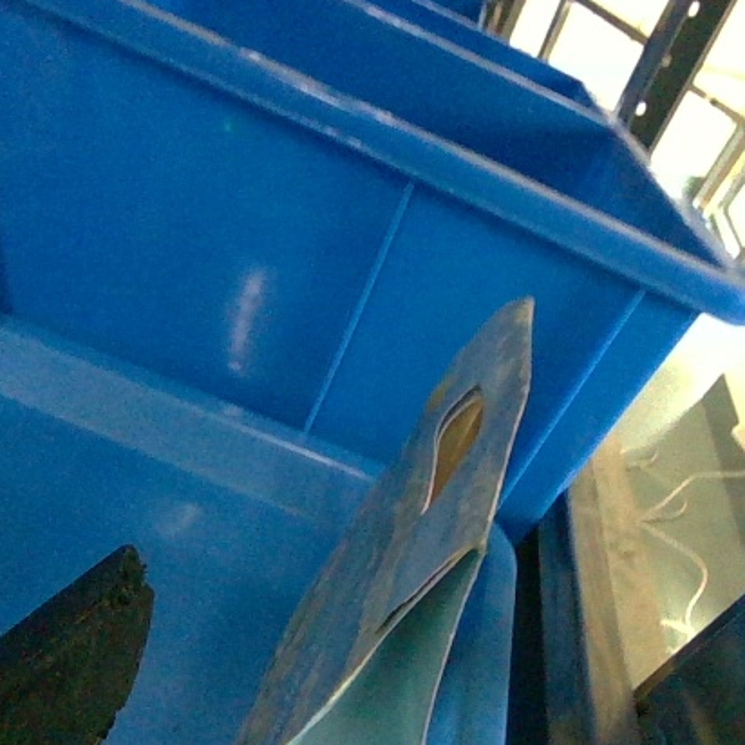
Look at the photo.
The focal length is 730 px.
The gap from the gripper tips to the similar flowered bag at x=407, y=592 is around 2.9 centimeters.
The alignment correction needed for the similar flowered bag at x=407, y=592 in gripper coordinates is 0.5 centimeters to the left and 2.2 centimeters down.
